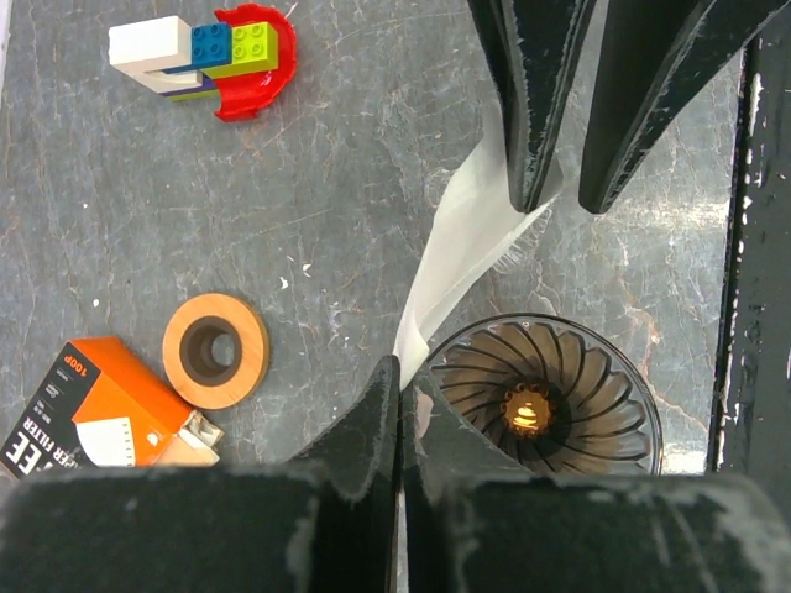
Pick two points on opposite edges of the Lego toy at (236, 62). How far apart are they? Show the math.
True size ~ 14.3 cm
Edge pixels: (135, 80), (296, 52)
Size in the image = sqrt((296 - 135)**2 + (80 - 52)**2) = 163 px
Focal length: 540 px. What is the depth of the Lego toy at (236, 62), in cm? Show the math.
Depth = focal length * true size / size in the image = 540 * 14.3 / 163 = 47.4 cm
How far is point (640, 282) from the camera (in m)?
0.404
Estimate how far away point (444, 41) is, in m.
0.448
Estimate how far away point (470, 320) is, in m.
0.434
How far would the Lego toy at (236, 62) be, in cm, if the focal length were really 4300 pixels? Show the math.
Depth = focal length * true size / size in the image = 4300 * 14.3 / 163 = 377.2 cm
